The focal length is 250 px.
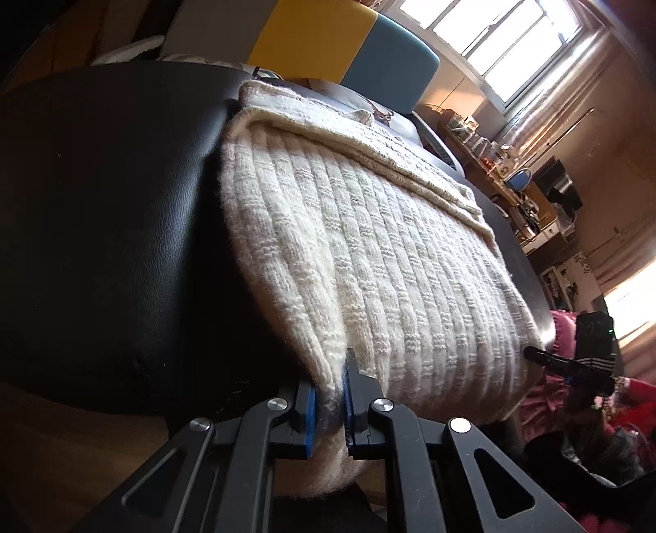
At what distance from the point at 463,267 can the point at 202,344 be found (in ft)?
0.90

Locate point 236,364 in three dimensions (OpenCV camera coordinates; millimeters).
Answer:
(-51, 44, 132)

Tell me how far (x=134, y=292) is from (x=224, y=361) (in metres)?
0.07

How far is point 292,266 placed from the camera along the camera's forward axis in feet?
0.45

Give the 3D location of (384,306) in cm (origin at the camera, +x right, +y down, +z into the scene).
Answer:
(3.9, 1.3, 17.1)

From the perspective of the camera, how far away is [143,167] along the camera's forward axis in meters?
0.15

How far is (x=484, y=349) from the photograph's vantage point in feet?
0.68

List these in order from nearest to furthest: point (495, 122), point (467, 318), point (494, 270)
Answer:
point (467, 318) → point (494, 270) → point (495, 122)

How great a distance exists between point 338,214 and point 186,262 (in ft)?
0.41

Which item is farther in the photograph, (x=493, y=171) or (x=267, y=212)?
(x=493, y=171)

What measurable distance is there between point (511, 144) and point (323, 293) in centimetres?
188.4

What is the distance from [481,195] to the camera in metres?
0.67

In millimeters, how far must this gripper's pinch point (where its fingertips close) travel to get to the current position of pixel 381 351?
40

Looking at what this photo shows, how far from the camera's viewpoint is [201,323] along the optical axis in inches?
5.14

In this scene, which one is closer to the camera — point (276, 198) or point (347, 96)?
point (276, 198)

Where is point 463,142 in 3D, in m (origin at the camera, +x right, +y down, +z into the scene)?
(0.795, -0.851, 1.144)

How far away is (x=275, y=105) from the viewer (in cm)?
23.3

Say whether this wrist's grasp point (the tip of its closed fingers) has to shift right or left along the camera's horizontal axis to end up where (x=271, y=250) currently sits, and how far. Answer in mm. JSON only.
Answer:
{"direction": "left", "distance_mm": 32}

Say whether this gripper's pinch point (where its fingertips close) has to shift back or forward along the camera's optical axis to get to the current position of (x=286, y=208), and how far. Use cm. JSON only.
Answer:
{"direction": "forward", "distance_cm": 3.6}

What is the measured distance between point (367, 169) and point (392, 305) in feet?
0.59

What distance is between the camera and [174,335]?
116 millimetres

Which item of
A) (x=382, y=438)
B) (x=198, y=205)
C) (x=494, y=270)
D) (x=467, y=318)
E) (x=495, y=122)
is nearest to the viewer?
(x=382, y=438)

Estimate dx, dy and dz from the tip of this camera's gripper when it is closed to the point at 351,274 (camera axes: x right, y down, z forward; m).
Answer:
(0.017, -0.043, 0.042)

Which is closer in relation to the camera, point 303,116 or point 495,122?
point 303,116

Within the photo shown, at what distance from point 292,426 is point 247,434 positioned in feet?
0.06

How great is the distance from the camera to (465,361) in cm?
18.8

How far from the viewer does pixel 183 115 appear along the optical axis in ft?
0.67
